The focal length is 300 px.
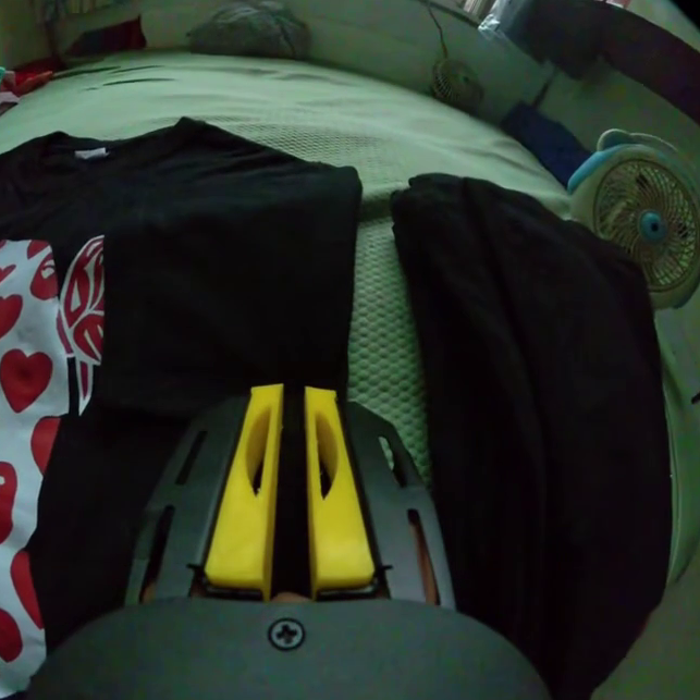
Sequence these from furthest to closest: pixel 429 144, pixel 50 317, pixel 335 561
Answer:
pixel 429 144 > pixel 50 317 > pixel 335 561

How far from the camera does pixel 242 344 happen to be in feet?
0.522

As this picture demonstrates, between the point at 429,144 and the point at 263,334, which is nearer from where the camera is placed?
the point at 263,334

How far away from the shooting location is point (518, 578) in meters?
0.091

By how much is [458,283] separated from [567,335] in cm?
6.7

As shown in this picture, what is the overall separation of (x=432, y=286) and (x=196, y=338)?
14.0 cm

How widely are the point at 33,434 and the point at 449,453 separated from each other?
22.5 centimetres

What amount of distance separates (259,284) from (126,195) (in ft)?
0.533

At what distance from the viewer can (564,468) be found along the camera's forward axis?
104 millimetres

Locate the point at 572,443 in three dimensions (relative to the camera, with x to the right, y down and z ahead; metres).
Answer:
(0.099, 0.035, 0.111)

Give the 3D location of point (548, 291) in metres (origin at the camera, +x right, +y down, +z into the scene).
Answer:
(0.117, -0.038, 0.163)

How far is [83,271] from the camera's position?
14.7cm

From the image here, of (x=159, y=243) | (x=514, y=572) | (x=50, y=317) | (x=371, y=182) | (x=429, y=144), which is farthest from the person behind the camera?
(x=429, y=144)

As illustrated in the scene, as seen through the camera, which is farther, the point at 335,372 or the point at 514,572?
the point at 335,372

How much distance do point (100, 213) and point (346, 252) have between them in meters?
0.195

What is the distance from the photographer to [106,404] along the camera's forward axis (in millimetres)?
122

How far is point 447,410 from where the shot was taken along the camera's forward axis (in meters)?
0.155

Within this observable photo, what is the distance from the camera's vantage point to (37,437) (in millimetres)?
100

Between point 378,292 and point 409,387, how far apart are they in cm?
7.3

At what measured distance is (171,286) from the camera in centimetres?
16.0

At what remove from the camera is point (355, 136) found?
376 mm

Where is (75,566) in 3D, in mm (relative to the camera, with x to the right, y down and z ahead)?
(-123, 94, 75)

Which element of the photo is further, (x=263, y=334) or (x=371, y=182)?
(x=371, y=182)
